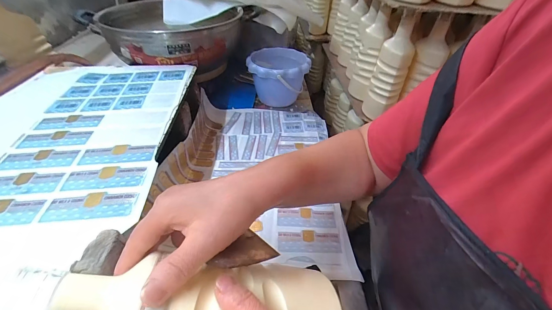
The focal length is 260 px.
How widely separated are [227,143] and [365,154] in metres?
0.328

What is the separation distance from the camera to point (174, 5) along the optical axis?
0.742m

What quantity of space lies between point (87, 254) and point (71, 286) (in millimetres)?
27

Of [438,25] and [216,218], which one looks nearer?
[216,218]

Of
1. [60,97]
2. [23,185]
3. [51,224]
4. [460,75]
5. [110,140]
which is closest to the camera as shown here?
[460,75]

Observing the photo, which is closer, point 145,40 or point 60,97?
point 60,97

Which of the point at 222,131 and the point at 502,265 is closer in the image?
the point at 502,265

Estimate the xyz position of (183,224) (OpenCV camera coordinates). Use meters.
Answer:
(-0.074, 0.055, 0.208)

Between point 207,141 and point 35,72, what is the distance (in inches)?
15.08

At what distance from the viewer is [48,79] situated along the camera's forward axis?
52.4cm

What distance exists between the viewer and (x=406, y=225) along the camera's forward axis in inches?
9.61

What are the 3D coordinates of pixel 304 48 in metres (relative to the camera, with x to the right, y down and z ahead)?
(0.172, -0.636, 1.550)

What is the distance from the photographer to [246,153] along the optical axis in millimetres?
556

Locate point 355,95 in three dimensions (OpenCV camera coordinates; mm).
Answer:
(229, -173, 752)

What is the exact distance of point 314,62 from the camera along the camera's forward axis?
1.293 metres

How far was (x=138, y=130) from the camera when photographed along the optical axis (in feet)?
1.281

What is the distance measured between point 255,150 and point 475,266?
43.1cm

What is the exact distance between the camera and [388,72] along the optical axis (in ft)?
1.914

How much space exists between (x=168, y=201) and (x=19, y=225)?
195 millimetres

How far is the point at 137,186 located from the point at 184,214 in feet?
0.454

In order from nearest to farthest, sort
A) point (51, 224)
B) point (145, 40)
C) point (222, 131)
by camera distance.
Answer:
point (51, 224) < point (145, 40) < point (222, 131)

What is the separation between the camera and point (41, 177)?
32.3cm

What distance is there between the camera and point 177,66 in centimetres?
55.9
